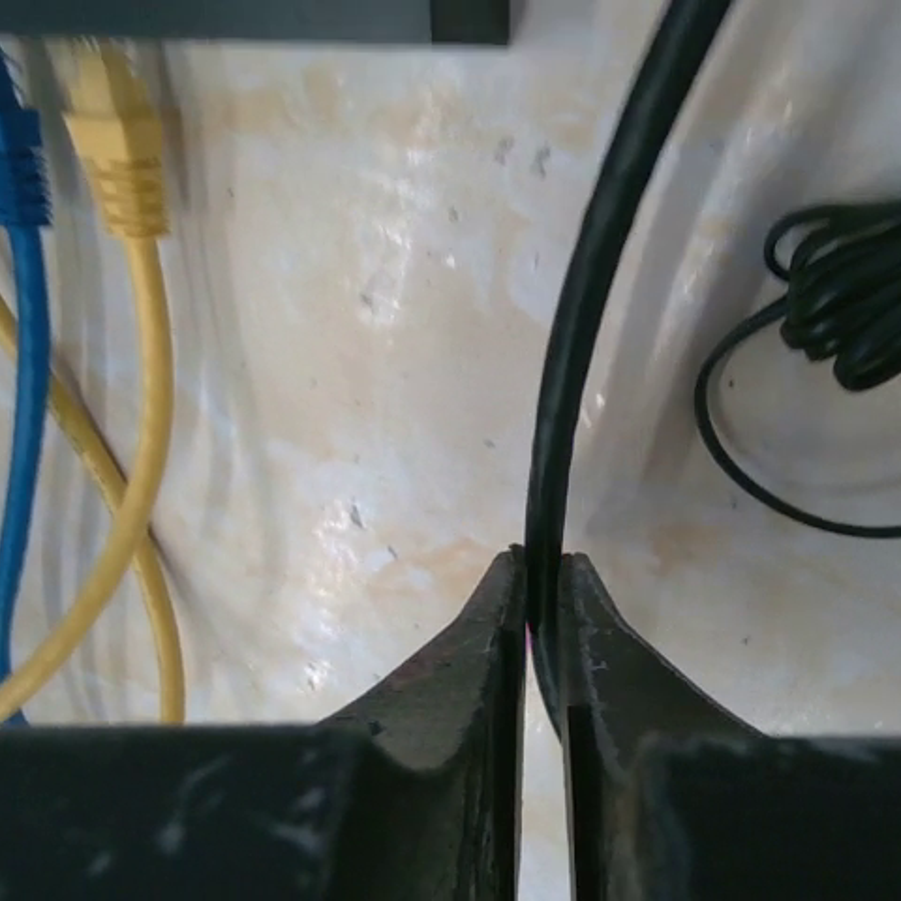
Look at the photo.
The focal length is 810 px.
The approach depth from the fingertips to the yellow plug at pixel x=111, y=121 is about 5.3 cm.
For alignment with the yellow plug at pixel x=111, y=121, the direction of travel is left.
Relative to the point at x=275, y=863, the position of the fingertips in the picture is higher.
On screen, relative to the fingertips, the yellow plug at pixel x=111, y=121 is higher.
